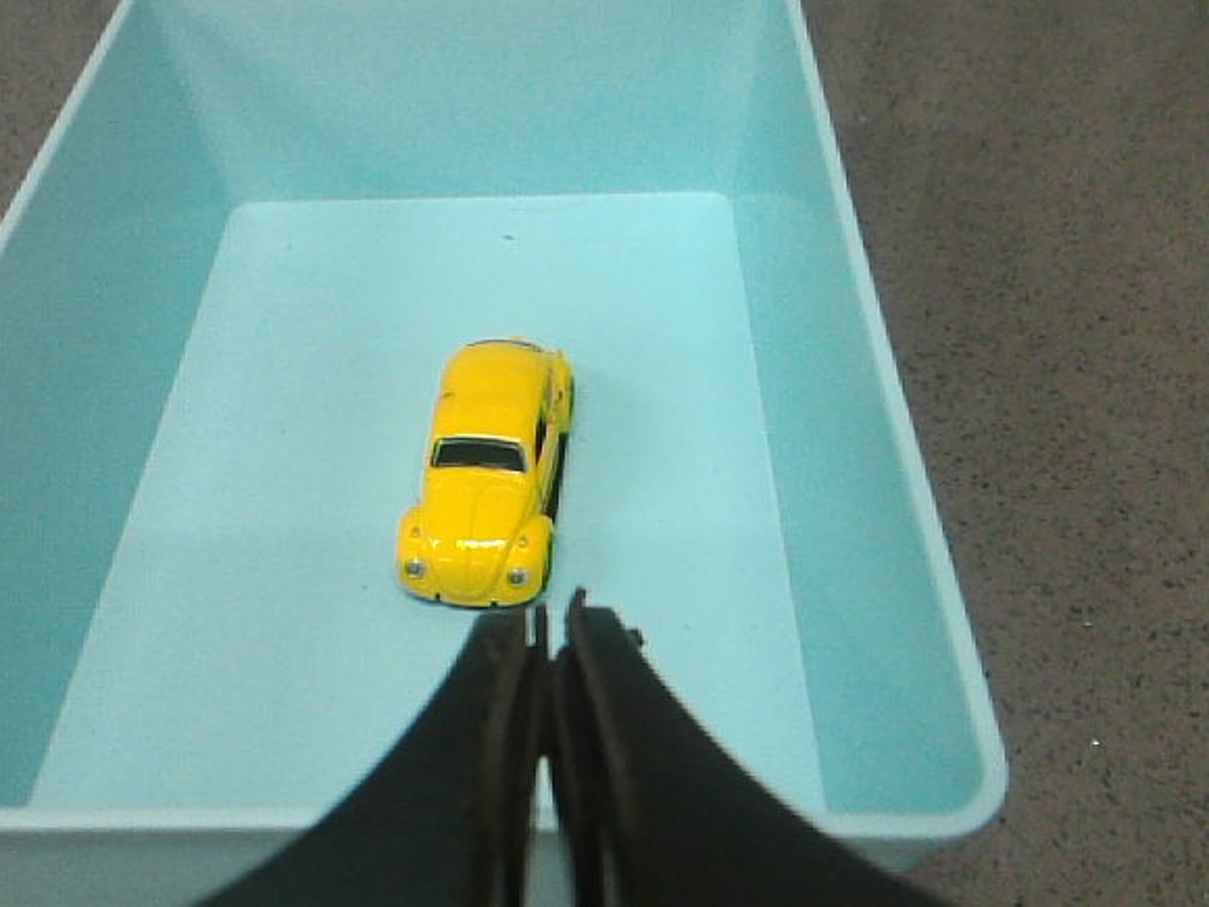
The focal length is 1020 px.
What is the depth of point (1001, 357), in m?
0.380
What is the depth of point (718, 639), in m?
0.311
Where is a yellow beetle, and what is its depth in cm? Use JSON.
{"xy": [474, 543], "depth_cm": 30.4}
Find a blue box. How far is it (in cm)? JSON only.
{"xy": [151, 636], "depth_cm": 31.8}
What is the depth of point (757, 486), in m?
0.346
